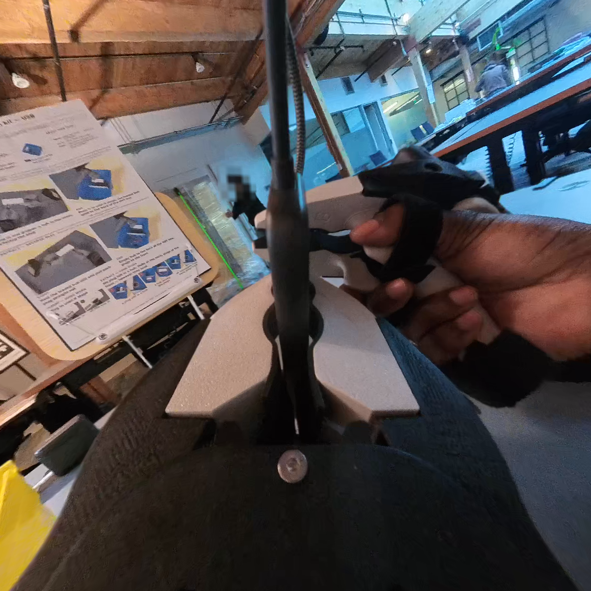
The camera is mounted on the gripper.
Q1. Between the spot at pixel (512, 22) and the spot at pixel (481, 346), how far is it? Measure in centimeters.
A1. 787.6

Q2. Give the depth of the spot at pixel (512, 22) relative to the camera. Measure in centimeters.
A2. 462.0

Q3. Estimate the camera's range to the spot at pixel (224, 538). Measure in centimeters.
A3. 4.1

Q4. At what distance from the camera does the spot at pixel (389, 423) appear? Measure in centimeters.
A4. 6.1

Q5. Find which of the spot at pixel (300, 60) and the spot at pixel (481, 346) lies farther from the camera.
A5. spot at pixel (300, 60)

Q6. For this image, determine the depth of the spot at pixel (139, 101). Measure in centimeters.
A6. 371.0

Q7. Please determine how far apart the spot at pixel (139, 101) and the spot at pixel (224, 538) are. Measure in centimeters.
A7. 524.4

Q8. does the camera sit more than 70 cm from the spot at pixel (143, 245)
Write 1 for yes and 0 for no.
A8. 0

